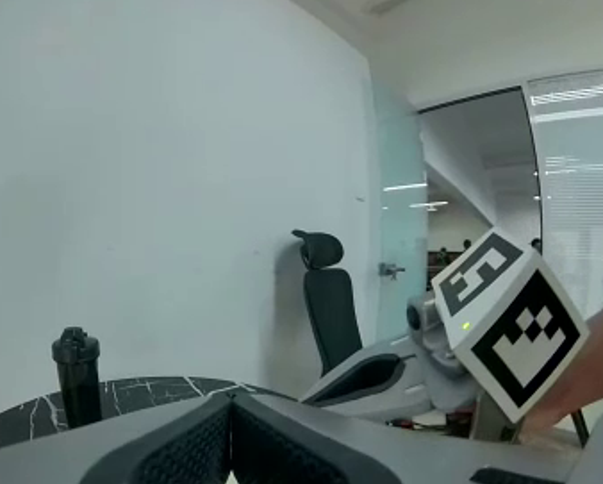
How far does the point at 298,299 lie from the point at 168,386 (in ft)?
2.31

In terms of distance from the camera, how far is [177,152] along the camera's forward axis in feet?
2.69

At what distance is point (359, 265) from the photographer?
1503 mm

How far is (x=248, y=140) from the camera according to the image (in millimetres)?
1020

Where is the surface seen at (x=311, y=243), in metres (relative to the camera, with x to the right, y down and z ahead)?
(0.039, 0.006, 1.056)

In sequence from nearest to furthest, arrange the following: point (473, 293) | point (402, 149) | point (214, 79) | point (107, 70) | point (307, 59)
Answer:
1. point (473, 293)
2. point (107, 70)
3. point (214, 79)
4. point (307, 59)
5. point (402, 149)

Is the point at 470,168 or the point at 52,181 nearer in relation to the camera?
the point at 52,181

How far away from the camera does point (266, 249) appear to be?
1067 millimetres

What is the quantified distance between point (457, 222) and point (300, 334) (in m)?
3.93

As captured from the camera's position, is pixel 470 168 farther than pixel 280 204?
Yes

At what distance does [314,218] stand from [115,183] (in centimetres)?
84.8

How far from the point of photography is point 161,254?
2.535 ft

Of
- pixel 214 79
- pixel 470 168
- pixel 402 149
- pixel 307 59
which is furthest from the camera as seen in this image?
pixel 470 168

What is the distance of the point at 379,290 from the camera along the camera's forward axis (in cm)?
161.8

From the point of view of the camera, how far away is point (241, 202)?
0.99m

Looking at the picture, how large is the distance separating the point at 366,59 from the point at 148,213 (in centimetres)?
172.7

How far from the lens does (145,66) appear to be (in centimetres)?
73.5

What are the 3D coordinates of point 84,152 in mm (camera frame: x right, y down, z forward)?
(-609, -284, 610)

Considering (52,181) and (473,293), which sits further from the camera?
(52,181)

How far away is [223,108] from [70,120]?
1.774ft

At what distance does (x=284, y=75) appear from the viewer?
3.837 feet

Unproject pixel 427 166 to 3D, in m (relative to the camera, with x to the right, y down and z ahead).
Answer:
(1.144, -0.679, 2.425)

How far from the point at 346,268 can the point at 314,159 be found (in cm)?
57.1
